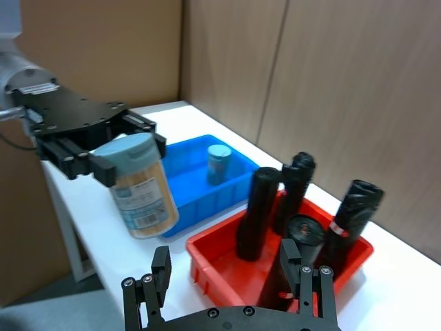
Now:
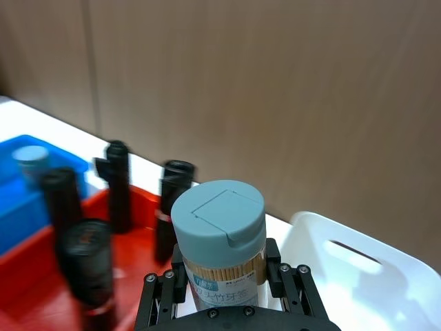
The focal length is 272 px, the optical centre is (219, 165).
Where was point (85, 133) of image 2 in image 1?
[244, 140]
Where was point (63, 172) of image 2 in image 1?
[271, 171]
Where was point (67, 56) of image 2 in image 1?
[250, 74]
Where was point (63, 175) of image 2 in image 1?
[271, 173]
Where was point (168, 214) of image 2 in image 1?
[344, 229]
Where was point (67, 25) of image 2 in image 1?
[258, 49]
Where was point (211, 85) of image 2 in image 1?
[397, 114]
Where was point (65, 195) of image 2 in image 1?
[269, 190]
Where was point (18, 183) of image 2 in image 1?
[197, 172]
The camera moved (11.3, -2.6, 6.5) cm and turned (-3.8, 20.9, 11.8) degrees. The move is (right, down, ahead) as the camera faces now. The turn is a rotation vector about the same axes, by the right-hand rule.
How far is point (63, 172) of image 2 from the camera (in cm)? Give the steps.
Match in image 1: (271, 171)
Lens distortion: small
Without the rotation = (271, 171) rotated by (3.8, -20.9, -11.8) degrees = (170, 152)
Shift in x = 170 - 63 = 107 px
Pixels from centre = 170 - 219 = -49 px
Depth = (focal length * move right - pixels from centre * move ahead) / shift = (272 * 11.3 - (-49) * 6.5) / 107 = (3073.6 - (-318.5)) / 107 = 3392.1 / 107 = 31.7 cm
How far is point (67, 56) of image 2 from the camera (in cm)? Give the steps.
Match in image 1: (250, 74)
Lens distortion: small
Without the rotation = (250, 74) rotated by (3.8, -20.9, -11.8) degrees = (126, 55)
Shift in x = 126 - 67 = 59 px
Pixels from centre = 126 - 219 = -93 px
Depth = (focal length * move right - pixels from centre * move ahead) / shift = (272 * 11.3 - (-93) * 6.5) / 59 = (3073.6 - (-604.5)) / 59 = 3678.1 / 59 = 62.3 cm
